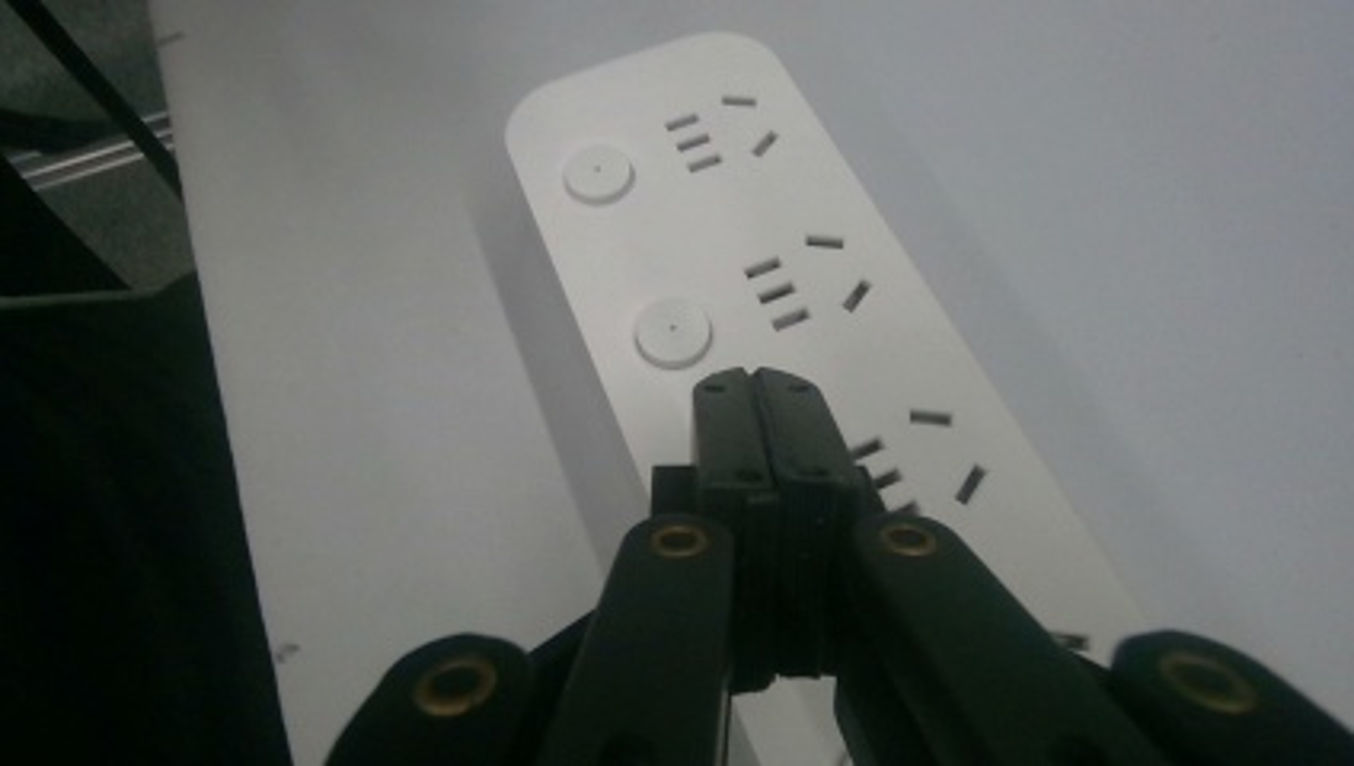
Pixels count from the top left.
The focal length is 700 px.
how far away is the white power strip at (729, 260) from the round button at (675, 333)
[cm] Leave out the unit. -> 2.1
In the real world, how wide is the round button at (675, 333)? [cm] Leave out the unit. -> 1.4
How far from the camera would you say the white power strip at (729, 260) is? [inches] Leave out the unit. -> 5.6
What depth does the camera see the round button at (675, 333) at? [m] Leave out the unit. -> 0.134
